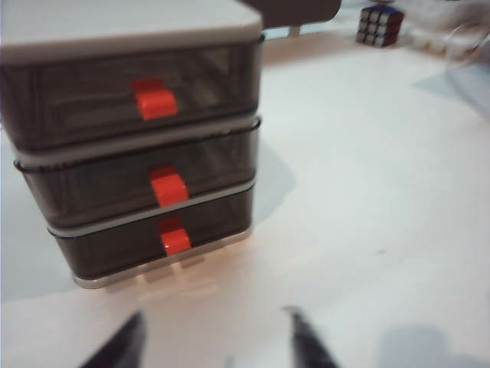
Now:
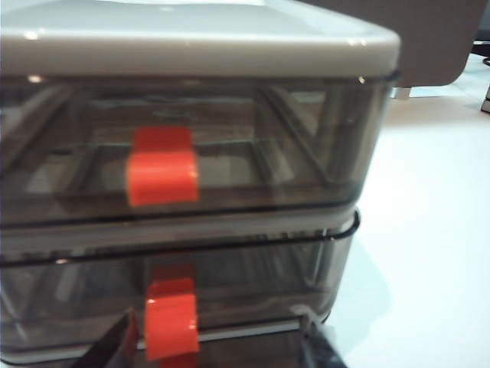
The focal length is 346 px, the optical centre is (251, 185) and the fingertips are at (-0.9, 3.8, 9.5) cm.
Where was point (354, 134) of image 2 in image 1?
[249, 71]
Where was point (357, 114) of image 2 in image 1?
[247, 59]
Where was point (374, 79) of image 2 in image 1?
[252, 42]
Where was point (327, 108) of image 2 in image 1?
[231, 57]
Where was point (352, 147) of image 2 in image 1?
[249, 78]
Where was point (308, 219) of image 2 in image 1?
[232, 123]
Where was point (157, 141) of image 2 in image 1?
[147, 86]
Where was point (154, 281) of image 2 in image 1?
[152, 172]
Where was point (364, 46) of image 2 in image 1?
[245, 24]
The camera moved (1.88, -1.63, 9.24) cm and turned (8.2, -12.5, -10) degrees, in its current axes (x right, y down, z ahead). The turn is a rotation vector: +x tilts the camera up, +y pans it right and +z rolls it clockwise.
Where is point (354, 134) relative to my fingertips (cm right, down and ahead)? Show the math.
Same point in image 1: (249, 71)
Lens distortion: small, but the parallax is too slight for a reliable depth
Depth by eye ≈ 10.8 cm
Right of the camera = (x − centre x) × depth ÷ focal length = (354 − 251) × 10.8 ÷ 346 = 3.2 cm
Down from the camera = (y − centre y) × depth ÷ focal length = (134 − 185) × 10.8 ÷ 346 = -1.6 cm
Offset = (right, down, depth) − fingertips = (3.2, -1.6, 10.8) − (-0.9, 3.8, 9.5) = (4.1, -5.4, 1.3) cm
If I closed now, would that point be between the fingertips? no
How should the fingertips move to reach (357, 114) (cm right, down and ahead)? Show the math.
Same point in image 1: (247, 59)
Lens distortion: small
With the camera's turn undone = (247, 59) rotated by (-8.2, 12.5, 10) degrees = (340, 118)
Parallax in x = 340 − 357 = -17 px
Pixels from centre = 340 − 251 = 89 px
Depth = (focal length × move right − pixels from centre × move ahead) ÷ parallax = (346 × 1.88 − 89 × 9.24) ÷ (-17) = (650.48 − 822.36) ÷ (-17) = -171.88 ÷ (-17) = 10.1 cm
Right of the camera = (x − centre x) × depth ÷ focal length = (357 − 251) × 10.1 ÷ 346 = 3.1 cm
Down from the camera = (y − centre y) × depth ÷ focal length = (114 − 185) × 10.1 ÷ 346 = -2.1 cm
Offset = (right, down, depth) − fingertips = (3.1, -2.1, 10.1) − (-0.9, 3.8, 9.5) = (4.0, -5.9, 0.6) cm
If I closed now, would that point be between the fingertips? no
